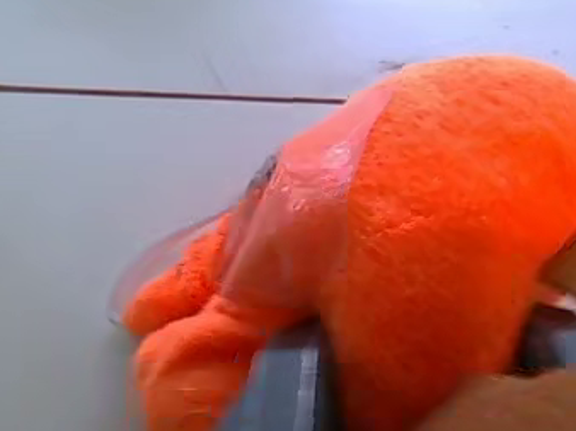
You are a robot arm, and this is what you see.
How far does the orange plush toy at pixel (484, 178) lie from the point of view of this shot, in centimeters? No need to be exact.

I'd say 8cm.

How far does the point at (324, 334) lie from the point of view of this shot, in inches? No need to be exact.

Close to 3in.

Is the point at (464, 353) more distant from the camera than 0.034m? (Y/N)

Y

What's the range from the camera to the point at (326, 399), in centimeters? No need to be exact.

The point at (326, 399) sits about 7cm away.

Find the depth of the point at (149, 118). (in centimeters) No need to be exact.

I'd estimate 16cm.

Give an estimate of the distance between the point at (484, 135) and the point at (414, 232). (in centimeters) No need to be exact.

Approximately 2cm.

